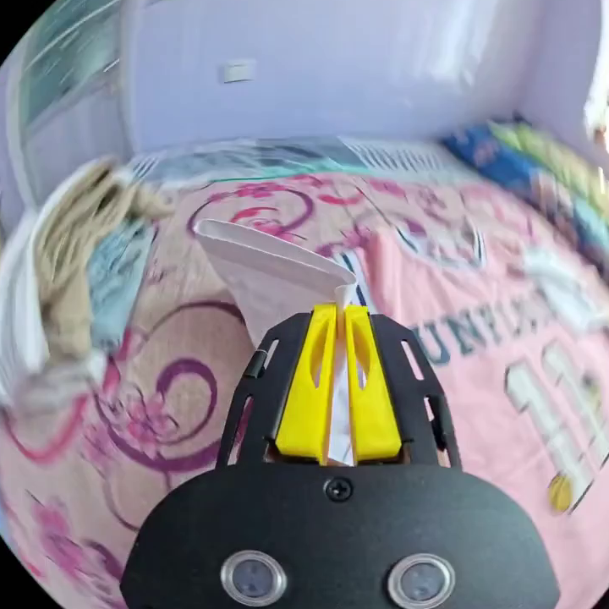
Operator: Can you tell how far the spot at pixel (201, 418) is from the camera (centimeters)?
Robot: 24.8 cm
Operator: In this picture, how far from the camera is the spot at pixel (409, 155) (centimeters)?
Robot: 96.5 cm
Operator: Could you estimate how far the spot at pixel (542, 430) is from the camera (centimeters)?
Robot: 18.0 cm
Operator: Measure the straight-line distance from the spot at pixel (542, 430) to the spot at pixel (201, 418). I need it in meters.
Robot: 0.436 m
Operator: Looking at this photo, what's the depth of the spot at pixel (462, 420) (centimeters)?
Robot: 21.8 cm
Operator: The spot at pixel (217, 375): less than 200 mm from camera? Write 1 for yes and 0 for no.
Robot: 0
